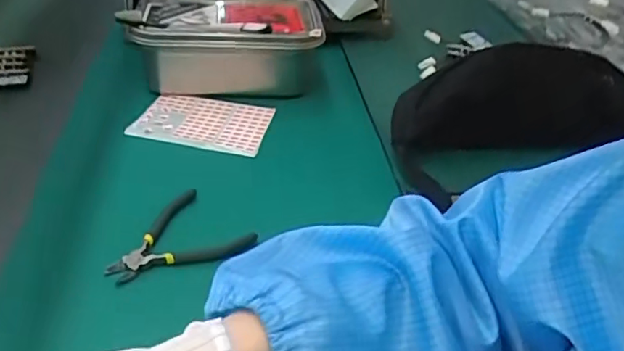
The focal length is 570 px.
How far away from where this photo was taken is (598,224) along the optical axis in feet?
1.06

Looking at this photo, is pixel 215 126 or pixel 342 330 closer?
pixel 342 330

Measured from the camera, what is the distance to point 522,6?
1069 mm

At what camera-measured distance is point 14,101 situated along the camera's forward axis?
700mm

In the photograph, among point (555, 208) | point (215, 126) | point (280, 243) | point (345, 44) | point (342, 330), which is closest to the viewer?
point (342, 330)

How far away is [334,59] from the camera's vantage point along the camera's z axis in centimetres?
86.0

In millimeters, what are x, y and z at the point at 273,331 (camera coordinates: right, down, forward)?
(-20, 82, 302)

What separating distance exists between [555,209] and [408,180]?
249 millimetres

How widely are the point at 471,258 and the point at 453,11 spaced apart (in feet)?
2.87

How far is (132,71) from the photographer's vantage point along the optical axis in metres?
0.68

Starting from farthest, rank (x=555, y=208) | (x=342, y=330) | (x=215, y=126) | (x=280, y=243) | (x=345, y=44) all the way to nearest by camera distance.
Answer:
(x=345, y=44) > (x=215, y=126) > (x=280, y=243) > (x=555, y=208) > (x=342, y=330)

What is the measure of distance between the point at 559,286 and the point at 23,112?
0.63 meters

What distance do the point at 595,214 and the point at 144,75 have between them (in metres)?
0.54

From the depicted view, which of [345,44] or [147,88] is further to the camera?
[345,44]

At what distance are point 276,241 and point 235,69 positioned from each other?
35.5 cm

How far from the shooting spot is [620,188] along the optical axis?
0.32 metres

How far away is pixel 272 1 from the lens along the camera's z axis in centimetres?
80.1

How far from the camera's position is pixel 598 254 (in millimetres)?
326

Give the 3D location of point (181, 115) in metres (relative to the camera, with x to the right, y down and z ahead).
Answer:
(-0.159, -0.073, 0.682)

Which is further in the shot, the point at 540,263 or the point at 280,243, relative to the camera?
the point at 280,243

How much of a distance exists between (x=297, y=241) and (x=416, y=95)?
0.903ft

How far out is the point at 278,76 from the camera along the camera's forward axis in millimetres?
720

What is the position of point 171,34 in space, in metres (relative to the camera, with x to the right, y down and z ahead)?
(-0.168, -0.169, 0.667)
